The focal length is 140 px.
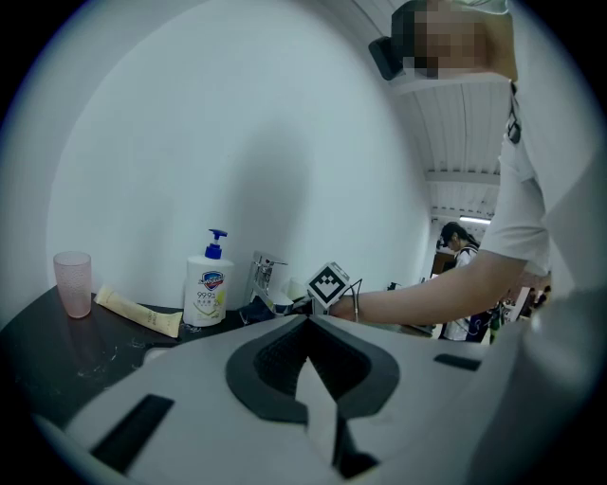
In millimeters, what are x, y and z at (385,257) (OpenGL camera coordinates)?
(603, -112, -1010)

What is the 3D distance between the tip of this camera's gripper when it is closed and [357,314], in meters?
0.200

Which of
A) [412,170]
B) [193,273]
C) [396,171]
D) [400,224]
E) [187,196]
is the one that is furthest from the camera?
[412,170]

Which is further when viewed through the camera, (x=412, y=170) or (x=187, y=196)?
(x=412, y=170)

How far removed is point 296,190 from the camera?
1.404 ft

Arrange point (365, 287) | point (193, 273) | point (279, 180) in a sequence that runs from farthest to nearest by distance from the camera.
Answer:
1. point (365, 287)
2. point (279, 180)
3. point (193, 273)

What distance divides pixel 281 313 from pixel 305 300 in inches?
2.91

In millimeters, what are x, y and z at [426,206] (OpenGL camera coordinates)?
(2379, 728, -2313)

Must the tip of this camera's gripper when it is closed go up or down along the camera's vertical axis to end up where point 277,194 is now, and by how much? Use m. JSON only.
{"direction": "up", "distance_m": 0.190}

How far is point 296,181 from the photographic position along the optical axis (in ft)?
1.387

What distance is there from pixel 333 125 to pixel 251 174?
0.426 m

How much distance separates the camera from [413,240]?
5.602 feet

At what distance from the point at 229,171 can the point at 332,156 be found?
15.32 inches

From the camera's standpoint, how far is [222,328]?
257 millimetres

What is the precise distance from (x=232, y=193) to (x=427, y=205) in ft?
11.414

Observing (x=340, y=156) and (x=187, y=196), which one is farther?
(x=340, y=156)

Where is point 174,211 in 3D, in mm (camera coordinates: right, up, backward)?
(-280, 66, -238)

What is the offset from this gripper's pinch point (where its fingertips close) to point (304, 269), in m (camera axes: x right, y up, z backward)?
(-0.013, -0.042, -0.388)

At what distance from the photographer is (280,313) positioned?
0.225 metres

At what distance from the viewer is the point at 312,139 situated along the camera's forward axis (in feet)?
1.429

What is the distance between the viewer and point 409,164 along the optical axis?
128.5 centimetres

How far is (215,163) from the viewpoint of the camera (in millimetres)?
275

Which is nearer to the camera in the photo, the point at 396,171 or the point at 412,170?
the point at 396,171

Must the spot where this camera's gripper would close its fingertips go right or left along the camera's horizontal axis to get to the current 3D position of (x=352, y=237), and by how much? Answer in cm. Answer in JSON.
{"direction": "right", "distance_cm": 21.0}

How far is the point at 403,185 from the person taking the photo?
1.151 m

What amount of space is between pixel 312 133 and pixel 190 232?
48.6 cm

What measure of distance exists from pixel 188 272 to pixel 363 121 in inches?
39.20
